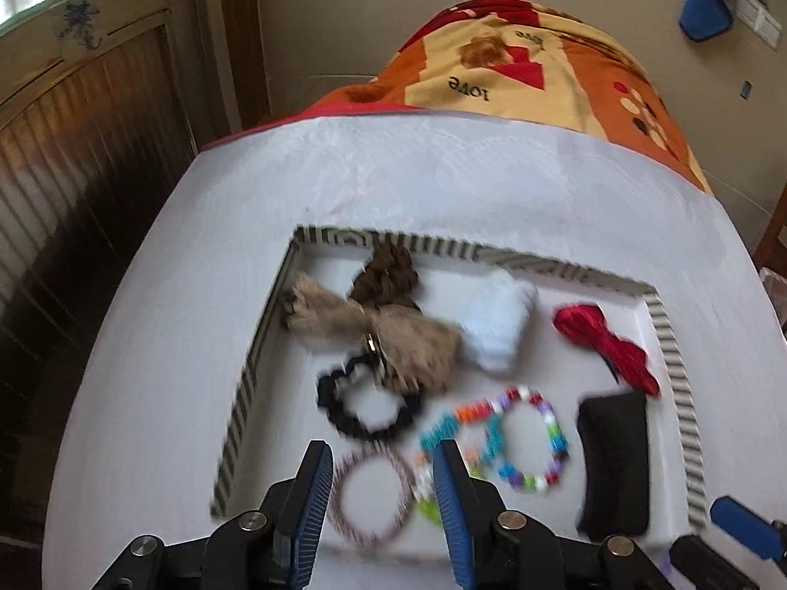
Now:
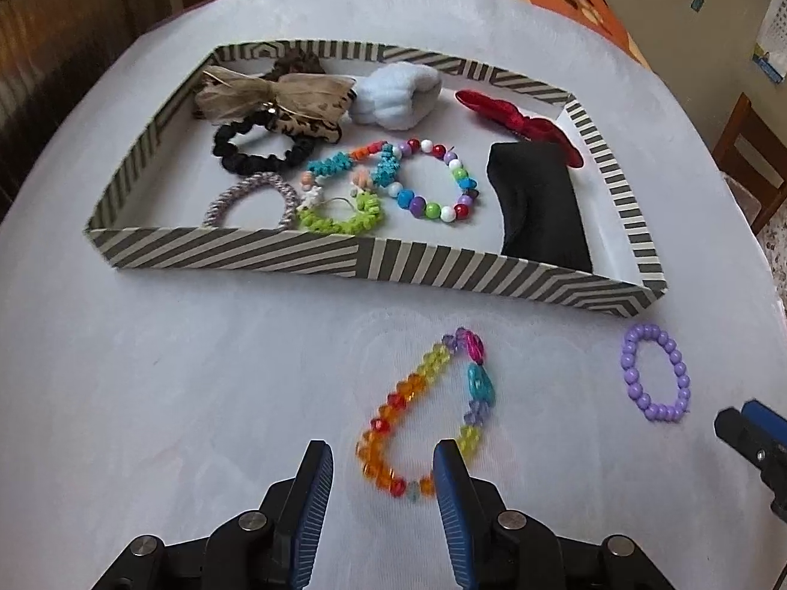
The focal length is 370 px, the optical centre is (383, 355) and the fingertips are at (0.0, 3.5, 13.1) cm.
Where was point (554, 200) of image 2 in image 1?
[631, 463]
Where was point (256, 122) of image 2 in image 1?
[357, 362]
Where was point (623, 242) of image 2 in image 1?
[680, 476]
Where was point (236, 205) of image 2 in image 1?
[351, 478]
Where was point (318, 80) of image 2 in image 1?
[423, 324]
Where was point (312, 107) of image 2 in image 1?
[420, 362]
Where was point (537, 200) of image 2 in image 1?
[620, 474]
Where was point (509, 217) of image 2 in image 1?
[592, 480]
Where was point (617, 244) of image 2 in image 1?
[674, 478]
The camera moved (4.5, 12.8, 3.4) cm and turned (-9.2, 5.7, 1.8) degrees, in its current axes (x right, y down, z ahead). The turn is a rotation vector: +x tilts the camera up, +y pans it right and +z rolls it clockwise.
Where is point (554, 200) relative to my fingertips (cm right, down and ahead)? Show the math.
Match in image 1: (631, 463)
Lens distortion: too large to triangulate
Estimated depth ≈ 18.4 cm
Right of the camera ≈ 9.9 cm
Down from the camera ≈ -9.0 cm
Offset = (right, down, depth) − fingertips = (9.9, -9.0, 18.4) − (0.0, 3.5, 13.1) = (9.9, -12.5, 5.3) cm
Between the fingers? no
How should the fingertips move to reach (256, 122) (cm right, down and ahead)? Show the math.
Match in image 1: (357, 362)
Lens distortion: too large to triangulate
Estimated depth ≈ 20.4 cm
Right of the camera ≈ -8.7 cm
Down from the camera ≈ -15.8 cm
Offset = (right, down, depth) − fingertips = (-8.7, -15.8, 20.4) − (0.0, 3.5, 13.1) = (-8.7, -19.3, 7.3) cm
Between the fingers? no
